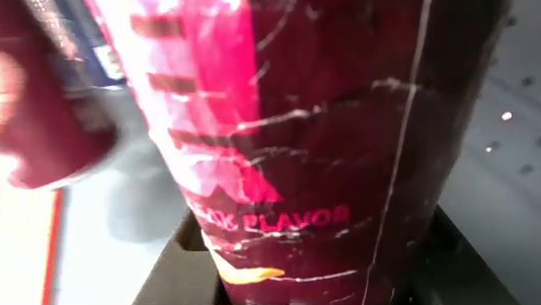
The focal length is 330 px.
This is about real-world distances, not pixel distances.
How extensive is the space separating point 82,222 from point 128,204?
34 mm

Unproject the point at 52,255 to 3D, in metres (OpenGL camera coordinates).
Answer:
(-0.150, -0.071, -0.231)

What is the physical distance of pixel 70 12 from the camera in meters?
0.293

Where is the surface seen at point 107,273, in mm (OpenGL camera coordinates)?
(-105, -78, -216)

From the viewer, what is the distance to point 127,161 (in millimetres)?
292

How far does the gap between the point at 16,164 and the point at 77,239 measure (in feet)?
0.318

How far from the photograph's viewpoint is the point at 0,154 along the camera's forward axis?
15.7 cm

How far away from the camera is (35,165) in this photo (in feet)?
0.536

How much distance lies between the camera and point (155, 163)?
0.287 metres

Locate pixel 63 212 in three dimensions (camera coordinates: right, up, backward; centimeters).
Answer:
(-15.8, -4.6, -25.8)

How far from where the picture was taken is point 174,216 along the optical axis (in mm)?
242

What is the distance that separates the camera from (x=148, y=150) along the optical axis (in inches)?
11.82

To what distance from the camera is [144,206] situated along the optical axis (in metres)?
0.253

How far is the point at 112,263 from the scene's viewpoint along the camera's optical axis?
0.220 m
